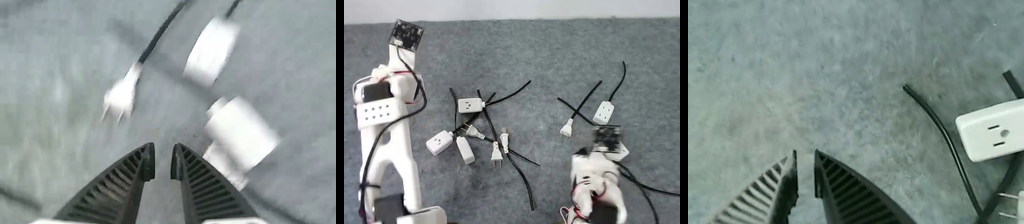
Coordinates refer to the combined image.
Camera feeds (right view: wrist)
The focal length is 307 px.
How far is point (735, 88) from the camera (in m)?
0.29
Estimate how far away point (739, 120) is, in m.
0.28
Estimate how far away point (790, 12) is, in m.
0.29
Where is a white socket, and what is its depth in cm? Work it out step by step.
Position in the image: (1000, 128)
Edge pixels: (996, 105), (1009, 153)
Apparent size = sqrt((1009 - 996)^2 + (153 - 105)^2) = 50 px
Actual size ≈ 3.2 cm
Depth = focal length * actual size / apparent size = 307 * 3.2 / 50 = 19.6 cm
